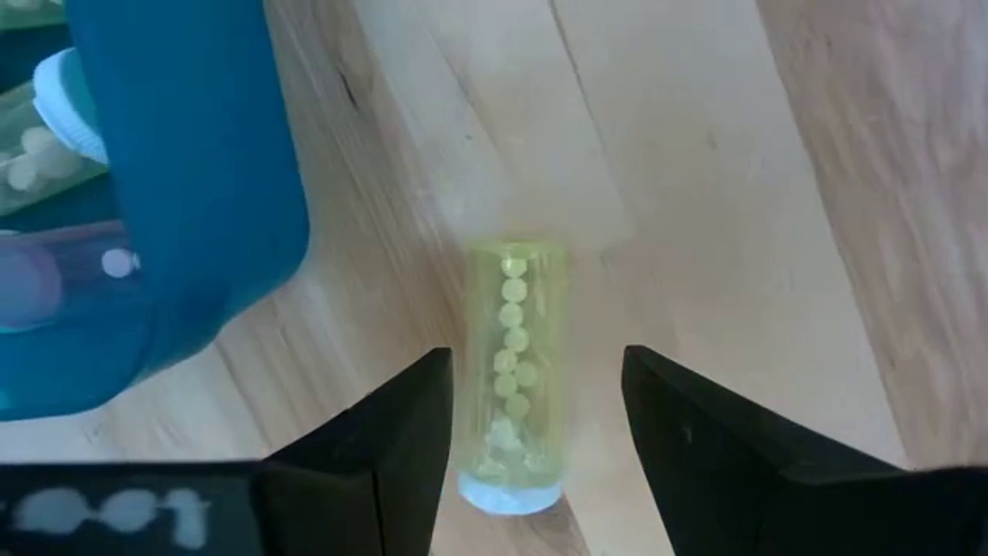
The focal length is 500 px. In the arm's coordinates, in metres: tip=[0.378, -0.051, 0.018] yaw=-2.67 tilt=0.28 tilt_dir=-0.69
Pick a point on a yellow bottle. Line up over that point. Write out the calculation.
Yellow bottle: pixel (513, 385)
Spot straight below the gripper: (546, 350)
Gap right in the image ~ -0.008 m
Gap up in the image ~ -0.009 m
Image right, in the arm's axes = (cos(yaw), sin(yaw)) = (cos(-2.67), sin(-2.67)) = (-0.891, -0.454)
Image up, in the arm's axes = (-sin(yaw), cos(yaw)) = (0.454, -0.891)
Move = gap right * image right + gap up * image up = -0.008 * (-0.891, -0.454) + (-0.009) * (0.454, -0.891) = (0.003, 0.012) m
Target = tip + move = (0.378, -0.051) + (0.003, 0.012) = (0.381, -0.039) m
Distance to move = sqrt(0.003**2 + 0.012**2) = 0.012 m
Lined up before moving (within 0.02 m)? 0.012 < 0.02, so yes
